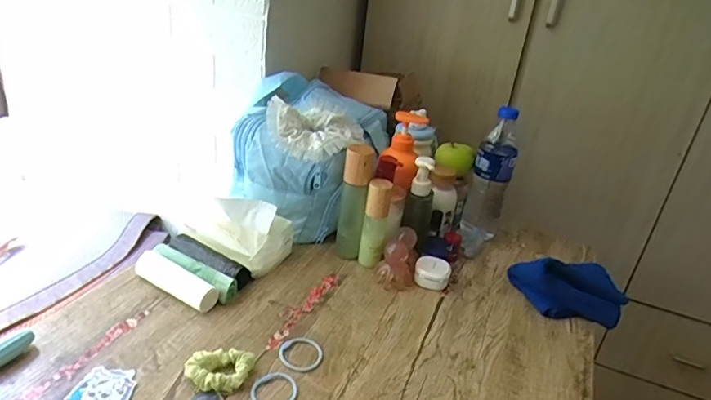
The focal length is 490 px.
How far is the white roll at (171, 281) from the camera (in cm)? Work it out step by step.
Edges: (138, 258), (214, 306)
Actual size ≈ 11.8 cm
Size in the image = √((214 - 138)² + (306 - 258)²) = 90 px
Depth = focal length × actual size / size in the image = 490 × 11.8 / 90 = 64.2 cm
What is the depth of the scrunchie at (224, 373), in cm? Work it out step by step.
Edges: (183, 366), (250, 373)
Actual size ≈ 7.1 cm
Size in the image = √((250 - 183)² + (373 - 366)²) = 67 px
Depth = focal length × actual size / size in the image = 490 × 7.1 / 67 = 51.9 cm
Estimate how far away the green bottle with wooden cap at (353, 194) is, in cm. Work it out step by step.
Edges: (363, 143), (347, 260)
Actual size ≈ 17.4 cm
Size in the image = √((363 - 347)² + (260 - 143)²) = 118 px
Depth = focal length × actual size / size in the image = 490 × 17.4 / 118 = 72.3 cm
